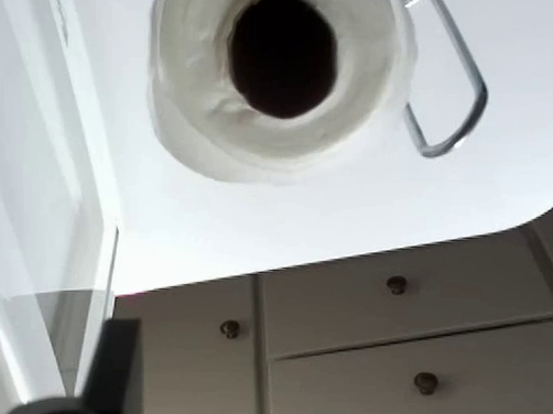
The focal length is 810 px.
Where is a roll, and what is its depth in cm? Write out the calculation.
Position in the image: (282, 52)
Edge pixels: (152, 23), (410, 23)
Size in the image = 410 - 152 = 258 px
True size ≈ 8.8 cm
Distance from the camera = focal length * true size / size in the image = 810 * 8.8 / 258 = 27.6 cm
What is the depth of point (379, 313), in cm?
112.0
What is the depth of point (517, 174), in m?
0.638
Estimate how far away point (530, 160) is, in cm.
62.9
